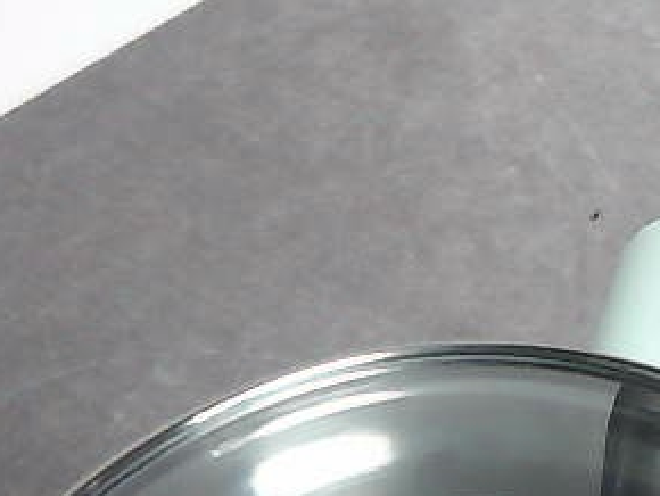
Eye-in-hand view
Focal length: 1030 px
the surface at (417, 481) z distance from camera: 19 centimetres.
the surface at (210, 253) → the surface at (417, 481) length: 27 centimetres.
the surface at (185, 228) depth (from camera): 47 centimetres.
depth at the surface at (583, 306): 40 centimetres.
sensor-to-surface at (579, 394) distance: 19 centimetres.
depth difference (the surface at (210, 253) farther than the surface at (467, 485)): 26 centimetres.
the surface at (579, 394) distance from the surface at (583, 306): 22 centimetres.
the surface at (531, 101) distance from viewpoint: 52 centimetres.
